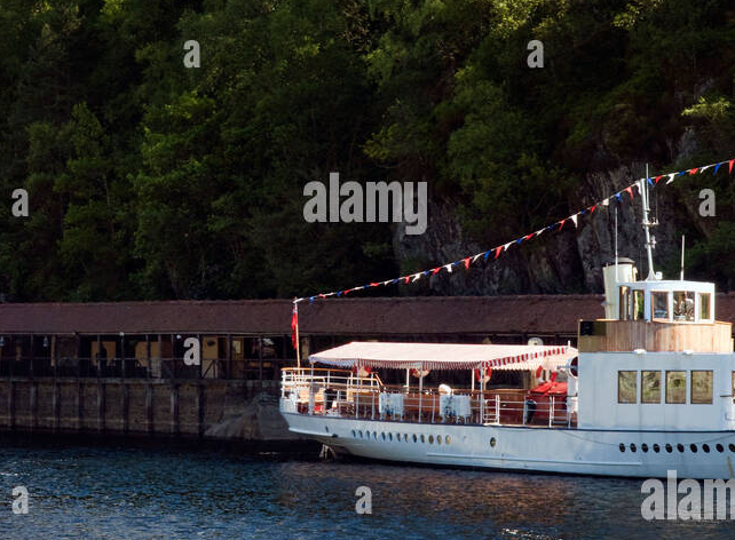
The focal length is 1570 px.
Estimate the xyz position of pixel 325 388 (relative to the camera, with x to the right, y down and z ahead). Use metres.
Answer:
(-1.76, 5.01, 66.54)

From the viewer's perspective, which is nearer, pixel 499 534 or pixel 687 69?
pixel 499 534

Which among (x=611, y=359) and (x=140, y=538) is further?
(x=611, y=359)

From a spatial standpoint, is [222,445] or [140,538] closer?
[140,538]

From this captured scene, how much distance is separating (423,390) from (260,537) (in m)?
22.0

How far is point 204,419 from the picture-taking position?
77613mm

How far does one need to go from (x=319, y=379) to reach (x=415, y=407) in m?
5.85

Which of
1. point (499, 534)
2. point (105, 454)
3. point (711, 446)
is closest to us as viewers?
point (499, 534)

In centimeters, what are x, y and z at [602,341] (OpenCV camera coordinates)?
(824, 250, 5510)

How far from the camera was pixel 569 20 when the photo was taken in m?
75.4

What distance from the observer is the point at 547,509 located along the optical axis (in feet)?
154

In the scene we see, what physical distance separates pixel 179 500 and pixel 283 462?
13.2 metres

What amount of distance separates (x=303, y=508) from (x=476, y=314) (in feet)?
72.0

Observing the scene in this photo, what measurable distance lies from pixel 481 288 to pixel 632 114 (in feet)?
36.9

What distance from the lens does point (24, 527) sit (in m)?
43.4

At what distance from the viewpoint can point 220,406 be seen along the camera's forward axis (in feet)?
253

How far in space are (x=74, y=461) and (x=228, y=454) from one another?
651cm

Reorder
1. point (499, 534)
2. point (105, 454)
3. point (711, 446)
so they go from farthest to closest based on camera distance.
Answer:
point (105, 454)
point (711, 446)
point (499, 534)

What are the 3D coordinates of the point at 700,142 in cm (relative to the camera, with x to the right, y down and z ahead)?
(1478, -567, 6985)

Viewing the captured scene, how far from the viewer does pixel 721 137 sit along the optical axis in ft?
223

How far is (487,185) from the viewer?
74.3 m

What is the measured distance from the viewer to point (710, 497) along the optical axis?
49919mm

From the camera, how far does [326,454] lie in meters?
65.2
